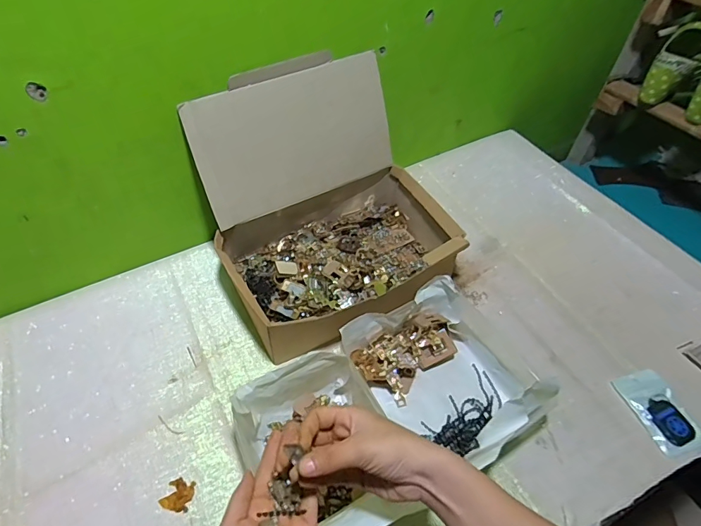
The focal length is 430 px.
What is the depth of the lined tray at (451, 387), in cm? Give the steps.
Endpoints: (356, 319), (494, 460)
Real span: about 25.8 cm
Span in pixels = sqrt((494 - 356)^2 + (460 - 319)^2) = 197 px
Distance from the camera = focal length * real span / span in pixels = 430 * 25.8 / 197 = 56.3 cm
